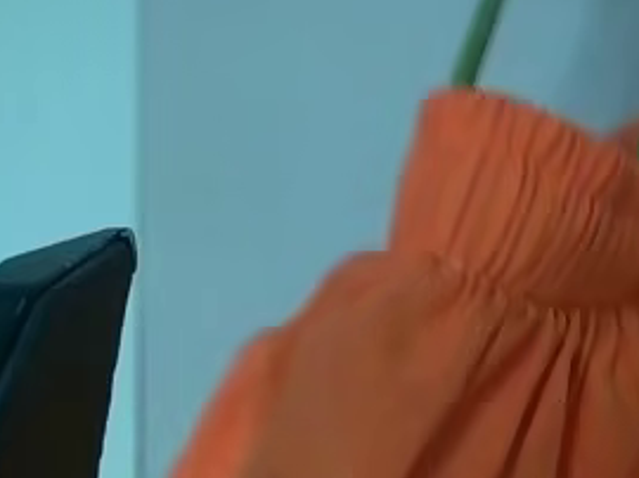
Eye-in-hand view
| Euclidean distance the spot at pixel (100,202) to the spot at pixel (100,128) (millimeters) | 48 |
| depth of the spot at pixel (311,443) (millimeters) | 218 |
| depth to the spot at pixel (559,15) (millimeters) | 349 |
| nearer the camera, the spot at pixel (166,225) or the spot at pixel (524,455) | spot at pixel (524,455) |
| the spot at pixel (166,225) → the spot at pixel (311,443) length (millimeters) | 208 |
